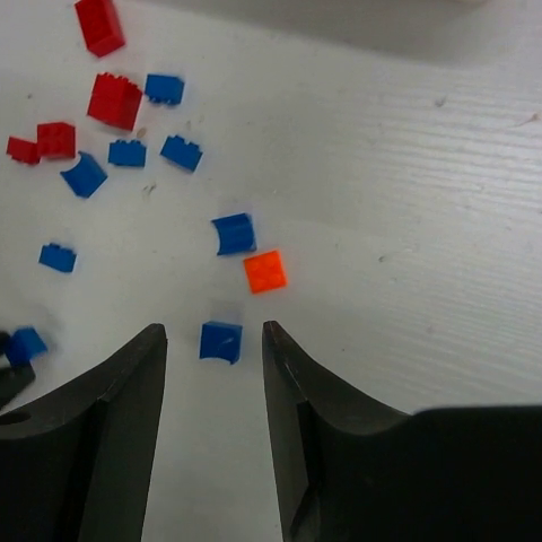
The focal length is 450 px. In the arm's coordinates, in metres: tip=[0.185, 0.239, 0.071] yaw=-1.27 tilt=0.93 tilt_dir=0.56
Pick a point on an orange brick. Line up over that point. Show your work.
Orange brick: pixel (265, 273)
Going straight down, the gripper lands at: (255, 319)
Offset right in the picture ≈ 0.005 m
Offset up in the picture ≈ 0.019 m
Picture right, in the arm's axes = (cos(yaw), sin(yaw)) = (cos(-1.27), sin(-1.27)) = (0.296, -0.955)
Picture up, in the arm's axes = (-sin(yaw), cos(yaw)) = (0.955, 0.296)
Move = offset right × picture right + offset up × picture up = 0.005 × (0.296, -0.955) + 0.019 × (0.955, 0.296) = (0.020, 0.001) m
Goal = tip + move = (0.185, 0.239) + (0.020, 0.001) = (0.205, 0.240) m
Distance to move = √(0.020² + 0.001²) = 0.02002 m
Lined up already (within 0.02 m)? 0.02002 ≥ 0.02, so no
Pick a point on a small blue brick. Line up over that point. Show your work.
Small blue brick: pixel (183, 153)
Going straight down, the gripper lands at: (255, 319)
Offset right in the picture ≈ -0.030 m
Offset up in the picture ≈ 0.073 m
Picture right, in the arm's axes = (cos(yaw), sin(yaw)) = (cos(-1.27), sin(-1.27)) = (0.296, -0.955)
Picture up, in the arm's axes = (-sin(yaw), cos(yaw)) = (0.955, 0.296)
Move = offset right × picture right + offset up × picture up = -0.030 × (0.296, -0.955) + 0.073 × (0.955, 0.296) = (0.061, 0.050) m
Goal = tip + move = (0.185, 0.239) + (0.061, 0.050) = (0.246, 0.289) m
Distance to move = √(0.061² + 0.050²) = 0.079 m
Lined up already (within 0.02 m)? 0.079 ≥ 0.02, so no
